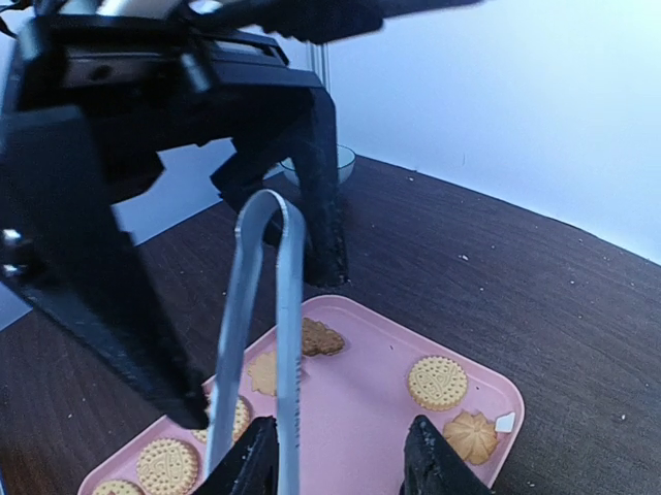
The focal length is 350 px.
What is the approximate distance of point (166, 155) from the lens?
48.5cm

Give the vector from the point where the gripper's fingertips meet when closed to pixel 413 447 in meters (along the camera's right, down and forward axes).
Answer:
(0.020, 0.001, -0.009)

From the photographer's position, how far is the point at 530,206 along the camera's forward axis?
50.1 centimetres

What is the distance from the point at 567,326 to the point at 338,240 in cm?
29.8

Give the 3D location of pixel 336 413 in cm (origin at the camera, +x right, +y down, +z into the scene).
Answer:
(0.0, 12.8, 24.5)

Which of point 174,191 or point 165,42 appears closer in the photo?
point 165,42

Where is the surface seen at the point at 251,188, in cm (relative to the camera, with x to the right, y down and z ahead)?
(-3.7, -2.5, 15.1)

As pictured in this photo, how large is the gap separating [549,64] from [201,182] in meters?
0.56

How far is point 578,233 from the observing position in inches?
16.79

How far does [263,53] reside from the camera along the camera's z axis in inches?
4.35

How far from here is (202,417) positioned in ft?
0.24

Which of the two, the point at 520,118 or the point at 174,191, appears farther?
the point at 174,191

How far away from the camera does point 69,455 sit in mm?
198

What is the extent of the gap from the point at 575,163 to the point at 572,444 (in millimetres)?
389

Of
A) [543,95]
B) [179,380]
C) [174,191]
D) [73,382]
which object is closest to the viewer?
[179,380]

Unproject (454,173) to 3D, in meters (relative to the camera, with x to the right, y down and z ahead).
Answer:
(0.206, -0.123, 0.574)

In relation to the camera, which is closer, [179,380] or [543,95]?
[179,380]

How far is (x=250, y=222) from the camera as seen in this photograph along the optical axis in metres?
0.13

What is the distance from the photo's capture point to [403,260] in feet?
1.31

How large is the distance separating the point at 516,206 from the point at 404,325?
30.5 centimetres

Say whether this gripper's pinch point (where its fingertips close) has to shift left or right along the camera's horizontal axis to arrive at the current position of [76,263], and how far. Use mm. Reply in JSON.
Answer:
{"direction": "left", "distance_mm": 47}

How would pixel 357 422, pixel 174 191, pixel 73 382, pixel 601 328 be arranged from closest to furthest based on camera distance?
pixel 357 422
pixel 73 382
pixel 601 328
pixel 174 191

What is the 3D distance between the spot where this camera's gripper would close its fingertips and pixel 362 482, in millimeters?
151

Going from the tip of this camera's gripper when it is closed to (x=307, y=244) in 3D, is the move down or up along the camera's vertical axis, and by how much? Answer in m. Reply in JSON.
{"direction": "up", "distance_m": 0.055}

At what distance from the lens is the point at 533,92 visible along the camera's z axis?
0.42 metres

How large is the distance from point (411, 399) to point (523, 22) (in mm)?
494

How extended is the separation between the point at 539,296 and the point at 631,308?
5.01 inches
